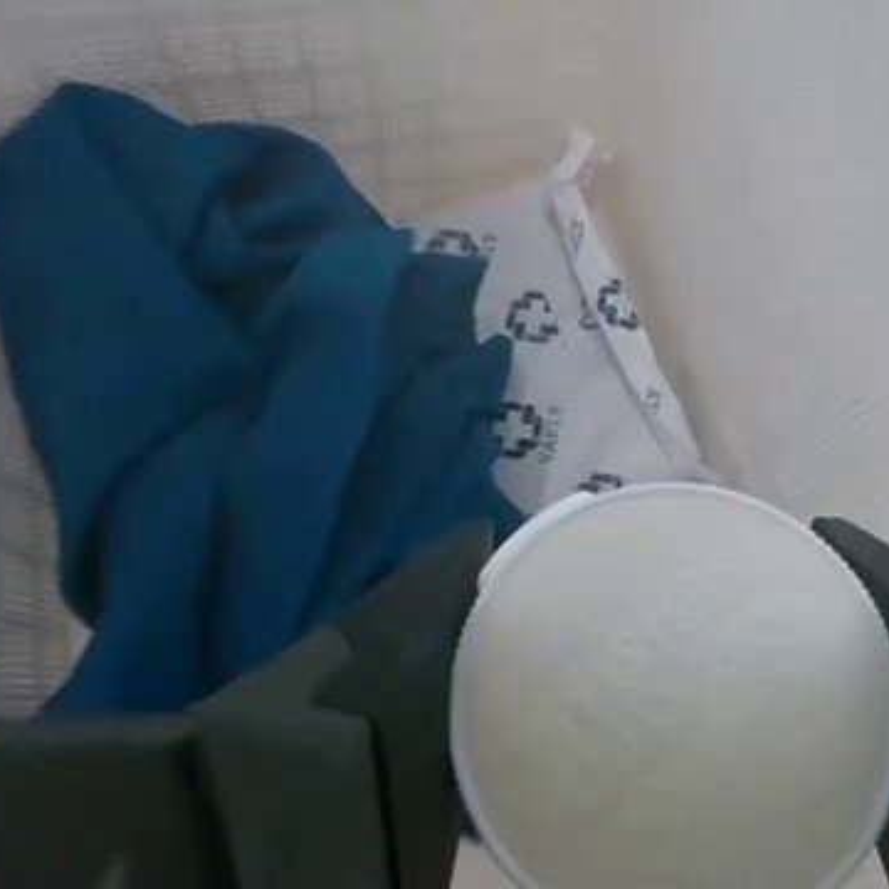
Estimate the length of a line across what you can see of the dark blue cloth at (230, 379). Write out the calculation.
Physical size ~ 15.9 cm
Opposite edges: (22, 412), (503, 338)
Size in pixels = sqrt((503 - 22)**2 + (412 - 338)**2) = 487 px
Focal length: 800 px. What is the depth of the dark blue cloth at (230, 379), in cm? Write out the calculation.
Depth = focal length * physical size / size in pixels = 800 * 15.9 / 487 = 26.1 cm
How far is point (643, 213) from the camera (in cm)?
34.3
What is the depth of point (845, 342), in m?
0.24
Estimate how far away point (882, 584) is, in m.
0.09
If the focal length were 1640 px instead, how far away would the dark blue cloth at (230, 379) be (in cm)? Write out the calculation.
Depth = focal length * physical size / size in pixels = 1640 * 15.9 / 487 = 53.5 cm
